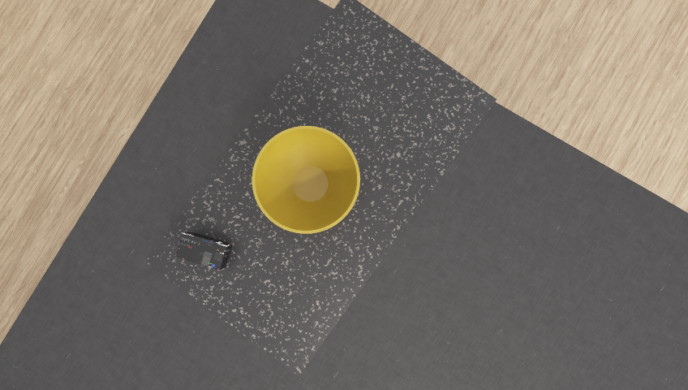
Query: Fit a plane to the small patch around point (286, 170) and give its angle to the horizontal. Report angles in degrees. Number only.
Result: 47
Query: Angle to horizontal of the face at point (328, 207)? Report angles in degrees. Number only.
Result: 51
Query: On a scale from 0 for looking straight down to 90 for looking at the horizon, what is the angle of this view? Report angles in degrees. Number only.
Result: 3
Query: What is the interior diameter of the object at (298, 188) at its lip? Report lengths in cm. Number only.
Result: 16
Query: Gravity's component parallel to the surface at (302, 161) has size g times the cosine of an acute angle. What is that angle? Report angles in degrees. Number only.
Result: 45
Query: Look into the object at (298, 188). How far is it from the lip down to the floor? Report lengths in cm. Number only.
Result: 8
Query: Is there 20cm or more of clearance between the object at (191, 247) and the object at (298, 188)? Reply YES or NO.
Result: NO
